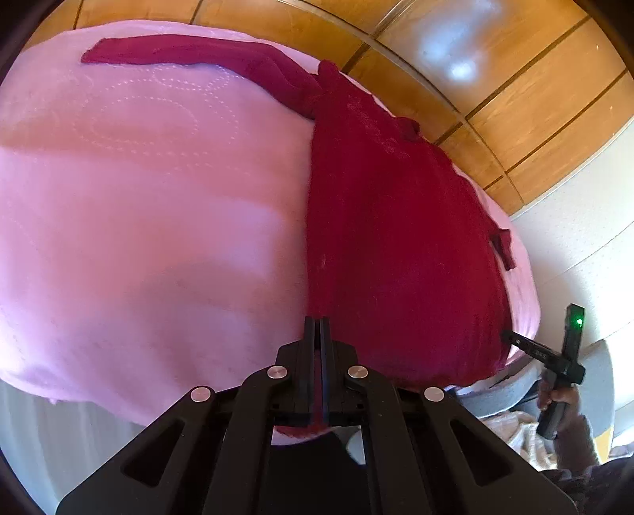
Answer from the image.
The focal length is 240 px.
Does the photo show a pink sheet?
Yes.
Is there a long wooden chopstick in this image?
No.
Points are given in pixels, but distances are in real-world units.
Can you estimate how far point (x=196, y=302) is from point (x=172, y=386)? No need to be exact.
About 0.04 m, straight-line.
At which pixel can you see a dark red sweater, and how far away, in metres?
(x=396, y=238), 0.20 m
